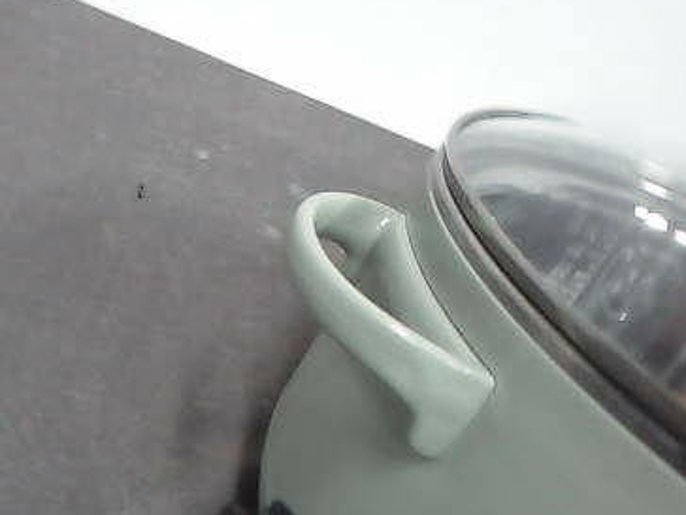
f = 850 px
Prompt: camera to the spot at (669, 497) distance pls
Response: The distance between the lens and the spot at (669, 497) is 159 millimetres.

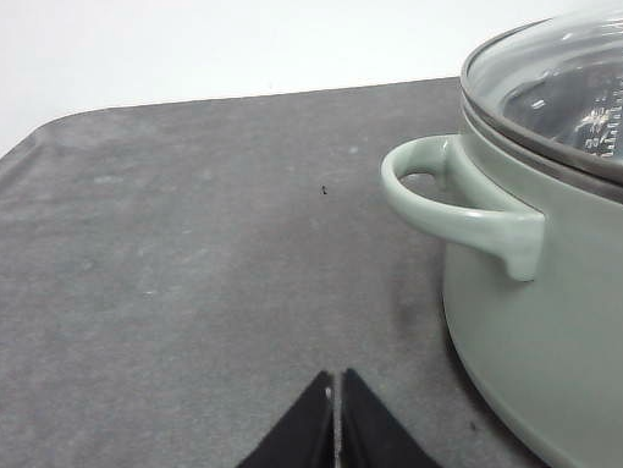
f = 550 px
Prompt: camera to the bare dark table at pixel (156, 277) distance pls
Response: The distance between the lens and the bare dark table at pixel (156, 277) is 392 millimetres.

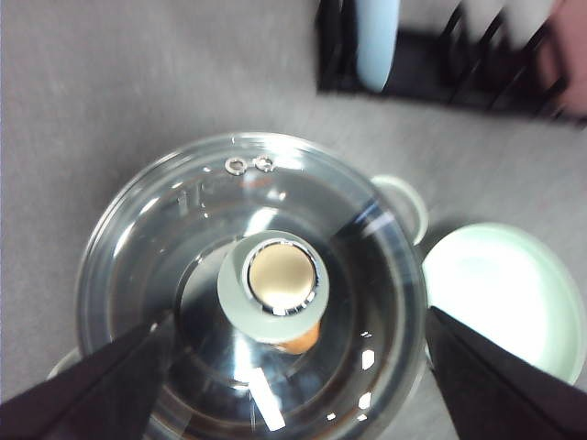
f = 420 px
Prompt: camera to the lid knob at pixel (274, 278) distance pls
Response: The distance between the lens and the lid knob at pixel (274, 278) is 240 millimetres.

